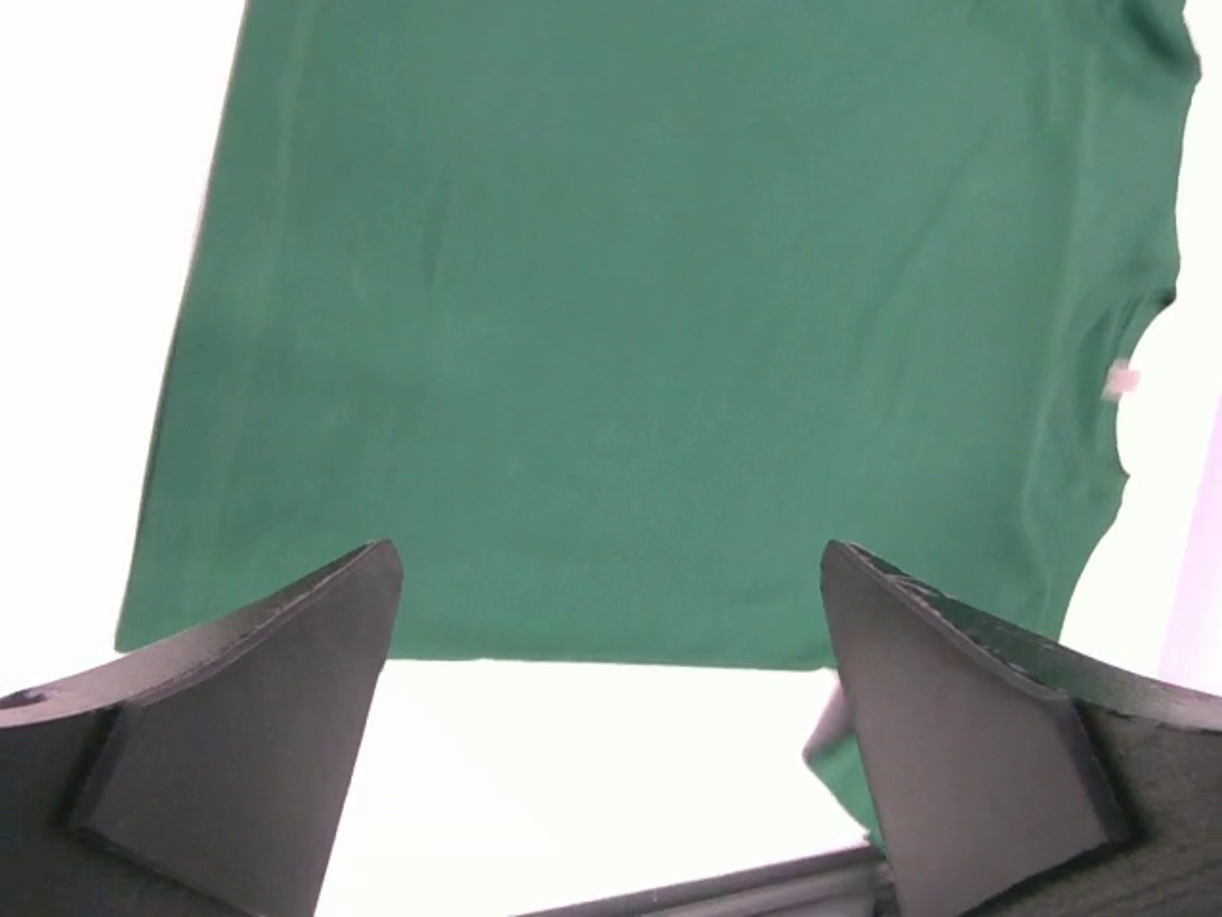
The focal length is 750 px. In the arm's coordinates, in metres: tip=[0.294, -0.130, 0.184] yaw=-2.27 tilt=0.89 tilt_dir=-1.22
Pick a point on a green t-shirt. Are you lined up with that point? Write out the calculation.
Green t-shirt: pixel (650, 325)
Spot straight below the gripper: (379, 471)
Gap right in the image ≈ 0.124 m
Gap up in the image ≈ 0.059 m
Image right, in the arm's axes = (cos(yaw), sin(yaw)) = (cos(-2.27), sin(-2.27)) = (-0.644, -0.765)
Image up, in the arm's axes = (-sin(yaw), cos(yaw)) = (0.765, -0.644)
Move = gap right * image right + gap up * image up = 0.124 * (-0.644, -0.765) + 0.059 * (0.765, -0.644) = (-0.035, -0.133) m
Target = tip + move = (0.294, -0.130) + (-0.035, -0.133) = (0.259, -0.263) m
Distance to move = sqrt((-0.035)^2 + (-0.133)^2) = 0.138 m
Lined up (within 0.02 m)? 0.138 >= 0.02, so no
